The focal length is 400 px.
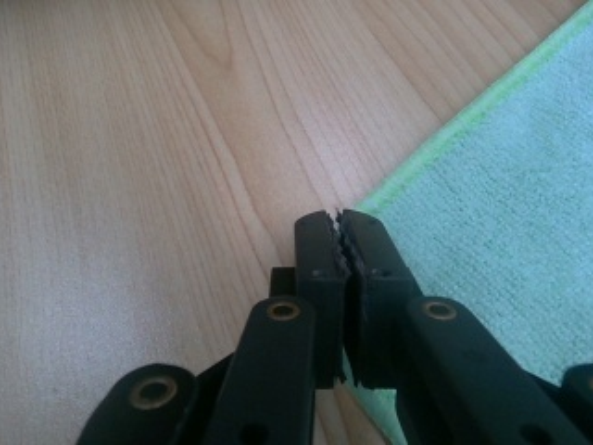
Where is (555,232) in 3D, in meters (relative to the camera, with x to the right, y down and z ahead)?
(0.075, 0.003, 0.115)

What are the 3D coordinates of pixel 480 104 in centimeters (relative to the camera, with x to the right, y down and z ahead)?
(6.2, -3.9, 13.3)

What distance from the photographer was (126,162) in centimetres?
13.0

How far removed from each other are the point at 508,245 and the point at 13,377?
5.50 inches

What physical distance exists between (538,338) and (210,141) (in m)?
0.111

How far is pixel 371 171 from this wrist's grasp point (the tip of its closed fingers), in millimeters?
29

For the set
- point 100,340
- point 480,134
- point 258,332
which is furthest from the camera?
point 480,134

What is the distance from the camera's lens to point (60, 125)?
0.136 metres

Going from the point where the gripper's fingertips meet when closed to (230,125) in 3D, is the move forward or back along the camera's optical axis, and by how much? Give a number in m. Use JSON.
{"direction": "forward", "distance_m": 0.022}

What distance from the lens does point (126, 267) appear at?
0.116m

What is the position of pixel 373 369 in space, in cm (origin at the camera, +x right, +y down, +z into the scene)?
(1.5, 2.8, 7.6)

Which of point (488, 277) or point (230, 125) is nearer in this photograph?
point (488, 277)

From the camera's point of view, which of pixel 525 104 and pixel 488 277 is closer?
pixel 488 277

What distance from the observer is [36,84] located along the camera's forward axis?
5.66 inches

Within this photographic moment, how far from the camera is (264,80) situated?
5.54 inches

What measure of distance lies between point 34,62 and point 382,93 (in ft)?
0.417

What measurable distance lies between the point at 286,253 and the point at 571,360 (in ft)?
0.261

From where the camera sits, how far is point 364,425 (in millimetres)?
94

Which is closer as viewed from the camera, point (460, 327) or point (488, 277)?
point (460, 327)

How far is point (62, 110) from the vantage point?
0.139 metres

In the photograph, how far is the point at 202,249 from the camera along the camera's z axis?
0.118 metres

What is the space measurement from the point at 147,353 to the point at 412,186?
8.9cm

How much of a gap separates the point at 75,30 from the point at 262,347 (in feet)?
0.499

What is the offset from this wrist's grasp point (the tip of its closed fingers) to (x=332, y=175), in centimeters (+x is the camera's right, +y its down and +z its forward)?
(0.2, -2.1, 1.3)

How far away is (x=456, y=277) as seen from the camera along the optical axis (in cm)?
11.2

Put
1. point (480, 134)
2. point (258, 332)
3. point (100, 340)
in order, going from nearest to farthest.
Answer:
1. point (258, 332)
2. point (100, 340)
3. point (480, 134)

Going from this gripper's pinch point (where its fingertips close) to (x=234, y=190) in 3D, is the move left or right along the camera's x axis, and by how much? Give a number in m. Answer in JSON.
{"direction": "left", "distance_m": 0.029}
